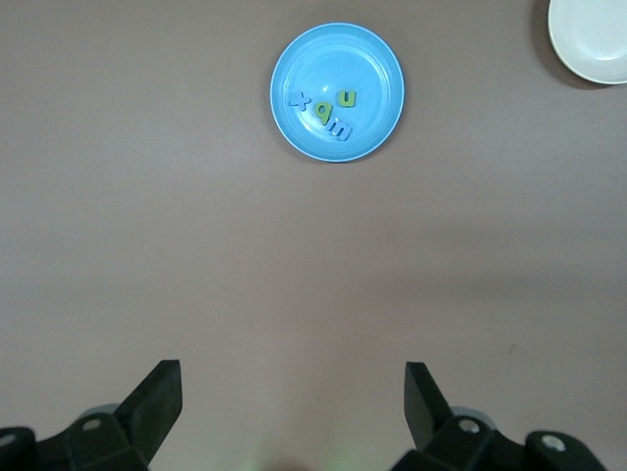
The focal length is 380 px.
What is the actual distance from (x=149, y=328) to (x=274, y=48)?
0.513 m

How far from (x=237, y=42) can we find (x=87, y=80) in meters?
0.252

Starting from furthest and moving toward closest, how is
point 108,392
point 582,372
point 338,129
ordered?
point 108,392 → point 582,372 → point 338,129

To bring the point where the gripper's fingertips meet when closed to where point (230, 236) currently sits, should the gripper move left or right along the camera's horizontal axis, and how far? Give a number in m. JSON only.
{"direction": "left", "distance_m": 0.133}

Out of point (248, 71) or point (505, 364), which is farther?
point (505, 364)

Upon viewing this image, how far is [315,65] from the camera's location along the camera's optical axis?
574 mm

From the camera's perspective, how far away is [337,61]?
571mm

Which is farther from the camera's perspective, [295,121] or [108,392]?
[108,392]

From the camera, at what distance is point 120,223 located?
0.640m

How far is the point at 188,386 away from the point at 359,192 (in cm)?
45.7

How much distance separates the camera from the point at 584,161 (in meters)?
0.582

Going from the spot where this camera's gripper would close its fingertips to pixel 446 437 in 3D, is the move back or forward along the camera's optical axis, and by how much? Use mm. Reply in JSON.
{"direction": "back", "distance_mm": 63}

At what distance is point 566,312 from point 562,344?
0.057 m

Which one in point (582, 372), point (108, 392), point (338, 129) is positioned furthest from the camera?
point (108, 392)

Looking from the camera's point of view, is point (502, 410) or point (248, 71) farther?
point (502, 410)

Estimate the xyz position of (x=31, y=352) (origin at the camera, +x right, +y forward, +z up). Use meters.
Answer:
(-0.520, 0.687, -0.206)

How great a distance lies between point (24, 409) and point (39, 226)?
35.3cm

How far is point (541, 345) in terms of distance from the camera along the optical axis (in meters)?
0.633

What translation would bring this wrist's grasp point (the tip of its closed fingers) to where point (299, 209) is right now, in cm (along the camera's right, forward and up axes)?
(-1.8, 45.5, 11.1)

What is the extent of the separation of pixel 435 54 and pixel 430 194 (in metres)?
0.211

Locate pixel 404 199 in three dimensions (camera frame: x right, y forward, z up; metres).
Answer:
(0.140, 0.607, 0.064)

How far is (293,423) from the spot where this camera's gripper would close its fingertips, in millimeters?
583

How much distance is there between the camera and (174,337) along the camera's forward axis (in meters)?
0.667

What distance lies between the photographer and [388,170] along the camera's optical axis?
1.973 feet

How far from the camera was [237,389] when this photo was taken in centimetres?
67.6

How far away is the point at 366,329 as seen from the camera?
2.116 feet

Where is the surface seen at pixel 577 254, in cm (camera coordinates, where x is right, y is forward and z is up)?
(42.0, 60.6, -2.4)
